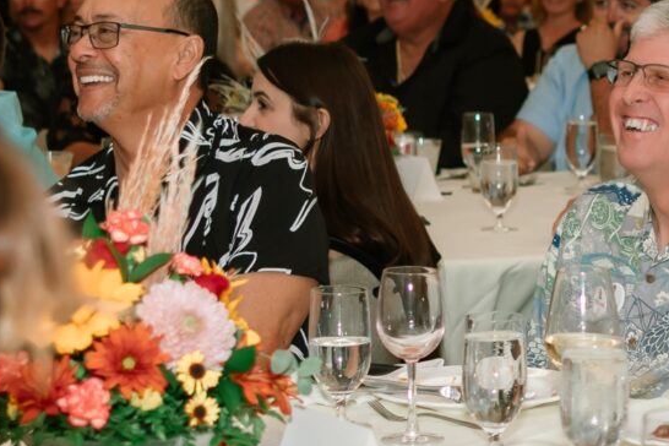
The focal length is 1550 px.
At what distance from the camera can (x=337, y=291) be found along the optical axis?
2.16 meters

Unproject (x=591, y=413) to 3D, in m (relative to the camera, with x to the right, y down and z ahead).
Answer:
(0.30, 0.22, 1.79)

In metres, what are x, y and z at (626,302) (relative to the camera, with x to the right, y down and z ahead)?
(0.54, 0.15, 2.82)

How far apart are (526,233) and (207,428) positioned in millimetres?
2536

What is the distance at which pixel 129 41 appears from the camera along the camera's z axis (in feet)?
10.1

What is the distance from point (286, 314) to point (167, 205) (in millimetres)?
999

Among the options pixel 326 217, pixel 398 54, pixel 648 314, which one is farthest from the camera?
pixel 398 54

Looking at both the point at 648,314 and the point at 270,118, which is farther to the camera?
the point at 270,118

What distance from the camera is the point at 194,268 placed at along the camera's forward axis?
72.6 inches

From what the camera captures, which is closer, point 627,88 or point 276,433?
point 276,433

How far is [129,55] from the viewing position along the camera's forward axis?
3.06m

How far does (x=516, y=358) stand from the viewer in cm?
197

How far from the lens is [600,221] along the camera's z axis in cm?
294

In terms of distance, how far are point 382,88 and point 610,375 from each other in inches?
182

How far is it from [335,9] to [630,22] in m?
4.27

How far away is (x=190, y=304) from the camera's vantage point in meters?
1.77

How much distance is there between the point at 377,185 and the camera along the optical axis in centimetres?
344

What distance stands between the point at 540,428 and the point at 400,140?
2917mm

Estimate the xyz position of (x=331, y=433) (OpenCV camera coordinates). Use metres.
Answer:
(0.00, 0.25, 1.84)

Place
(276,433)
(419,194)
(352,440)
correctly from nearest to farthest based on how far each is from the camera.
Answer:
1. (352,440)
2. (276,433)
3. (419,194)

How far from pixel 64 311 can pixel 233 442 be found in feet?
2.39

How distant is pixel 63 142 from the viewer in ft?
20.1

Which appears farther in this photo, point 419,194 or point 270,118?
point 419,194
